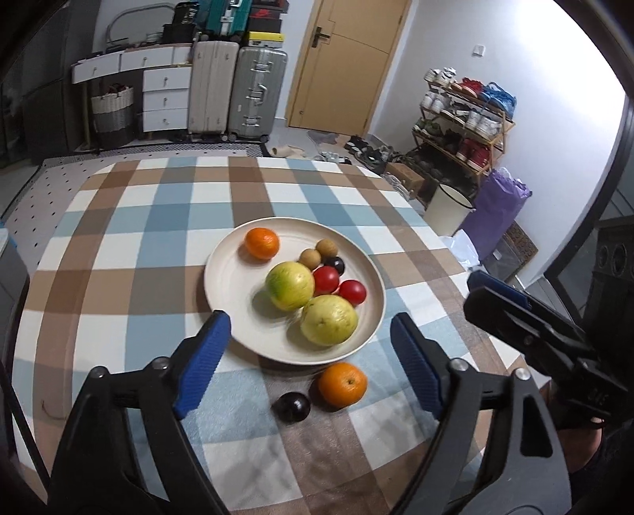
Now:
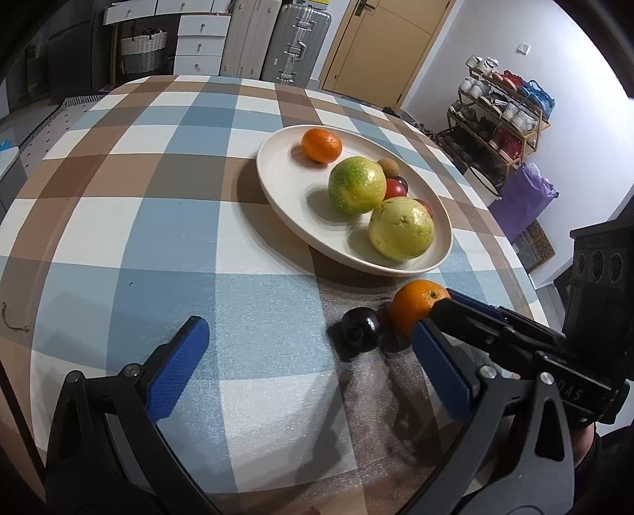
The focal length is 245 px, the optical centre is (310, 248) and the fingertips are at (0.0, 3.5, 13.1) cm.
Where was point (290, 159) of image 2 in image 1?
[237, 260]
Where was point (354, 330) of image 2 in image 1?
[286, 411]
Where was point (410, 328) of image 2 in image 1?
[333, 401]
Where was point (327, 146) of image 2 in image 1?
[265, 246]
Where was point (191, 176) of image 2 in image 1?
[160, 290]
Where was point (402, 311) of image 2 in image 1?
[326, 391]
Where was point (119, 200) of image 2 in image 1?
[110, 317]
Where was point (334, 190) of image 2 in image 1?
[269, 296]
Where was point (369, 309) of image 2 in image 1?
[298, 393]
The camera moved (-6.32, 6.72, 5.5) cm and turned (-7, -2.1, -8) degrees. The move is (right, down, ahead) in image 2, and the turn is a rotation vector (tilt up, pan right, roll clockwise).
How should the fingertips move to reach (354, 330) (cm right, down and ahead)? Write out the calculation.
Match in image 1: (286, 411)
Lens distortion: too large to triangulate
Depth ≈ 15.3 cm
Right of the camera ≈ 2.9 cm
Down from the camera ≈ 5.4 cm
From the fingertips = (right, down, depth) − fingertips = (2.9, 5.4, 15.3) − (0.0, 3.5, 13.1) = (2.9, 1.9, 2.2) cm
Would the fingertips close on that exact spot? no
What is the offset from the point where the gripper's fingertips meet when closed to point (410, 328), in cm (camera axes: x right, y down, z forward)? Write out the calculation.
Match in image 1: (333, 401)
Lens distortion: too large to triangulate
Depth ≈ 16.4 cm
Right of the camera ≈ 7.4 cm
Down from the camera ≈ 6.0 cm
From the fingertips = (right, down, depth) − fingertips = (7.4, 6.0, 16.4) − (0.0, 3.5, 13.1) = (7.4, 2.5, 3.3) cm
Would the fingertips close on that exact spot? no
